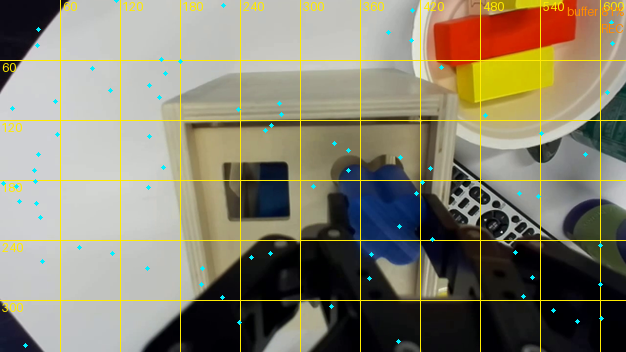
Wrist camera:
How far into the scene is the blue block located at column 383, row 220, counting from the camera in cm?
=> approximately 15.7 cm
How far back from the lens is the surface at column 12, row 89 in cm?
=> approximately 30.1 cm
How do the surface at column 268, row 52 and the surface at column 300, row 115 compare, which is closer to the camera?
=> the surface at column 300, row 115
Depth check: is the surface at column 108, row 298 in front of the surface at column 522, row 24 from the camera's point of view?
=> nope
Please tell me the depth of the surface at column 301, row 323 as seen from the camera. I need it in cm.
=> approximately 22.5 cm
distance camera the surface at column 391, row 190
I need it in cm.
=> approximately 16.4 cm
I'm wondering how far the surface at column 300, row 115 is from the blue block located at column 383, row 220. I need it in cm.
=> approximately 6.1 cm
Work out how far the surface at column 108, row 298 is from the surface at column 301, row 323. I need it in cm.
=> approximately 26.4 cm
